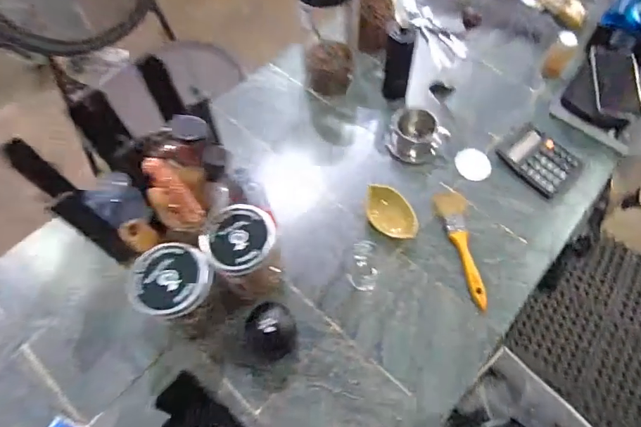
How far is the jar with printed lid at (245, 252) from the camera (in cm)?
60.4
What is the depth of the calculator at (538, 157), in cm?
78.7
